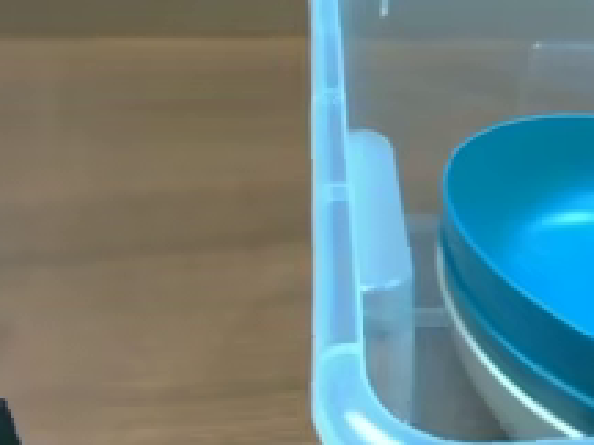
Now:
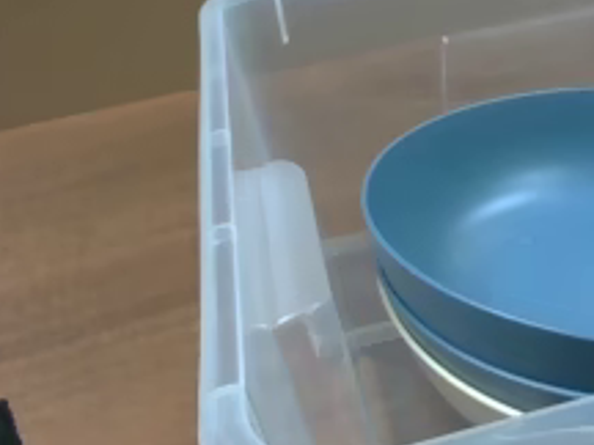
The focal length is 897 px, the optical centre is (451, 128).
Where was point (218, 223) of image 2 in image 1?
[335, 182]
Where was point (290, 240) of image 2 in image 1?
[380, 211]
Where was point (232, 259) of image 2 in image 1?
[346, 219]
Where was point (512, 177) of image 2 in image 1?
[586, 195]
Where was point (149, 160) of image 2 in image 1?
[206, 100]
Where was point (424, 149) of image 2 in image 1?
[500, 150]
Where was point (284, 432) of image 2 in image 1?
[387, 400]
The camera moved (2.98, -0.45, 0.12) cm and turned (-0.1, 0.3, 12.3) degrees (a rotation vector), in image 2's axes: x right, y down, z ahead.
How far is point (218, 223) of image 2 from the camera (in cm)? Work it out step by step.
Same point in image 1: (335, 182)
Lens distortion: small
Corrected for the turn = (335, 182) rotated by (0.1, -0.3, -12.3) degrees = (344, 204)
Parallax in x = 344 − 218 = 126 px
Pixels from centre = 344 − 451 = -107 px
Depth = (focal length × move right − pixels from centre × move ahead) / parallax = (897 × 2.98 − (-107) × 0.12) / 126 = (2673.06 − (-12.84)) / 126 = 2685.9 / 126 = 21.3 cm
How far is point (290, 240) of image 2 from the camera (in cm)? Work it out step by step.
Same point in image 1: (380, 211)
Lens distortion: small
Corrected for the turn = (380, 211) rotated by (0.1, -0.3, -12.3) degrees = (394, 223)
Parallax in x = 394 − 290 = 104 px
Pixels from centre = 394 − 451 = -57 px
Depth = (focal length × move right − pixels from centre × move ahead) / parallax = (897 × 2.98 − (-57) × 0.12) / 104 = (2673.06 − (-6.84)) / 104 = 2679.9 / 104 = 25.8 cm
